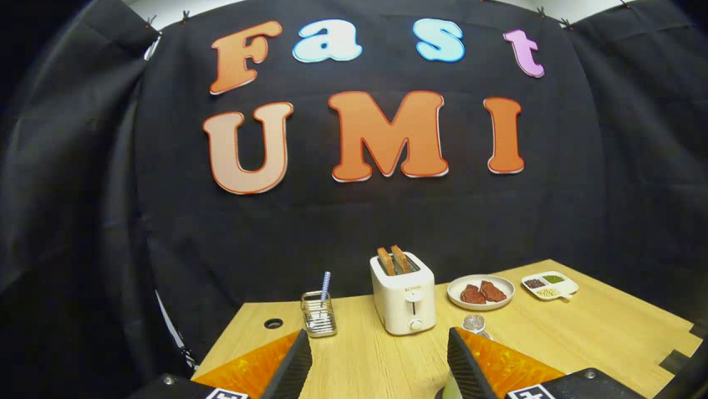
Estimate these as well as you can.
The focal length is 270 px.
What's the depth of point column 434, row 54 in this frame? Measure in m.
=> 0.815 metres or so.
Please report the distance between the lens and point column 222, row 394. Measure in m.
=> Maybe 0.060 metres.
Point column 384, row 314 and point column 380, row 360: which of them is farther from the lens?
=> It would be point column 384, row 314.
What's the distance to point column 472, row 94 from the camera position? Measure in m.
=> 0.834 metres.
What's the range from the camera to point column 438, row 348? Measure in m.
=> The depth is 0.484 metres.
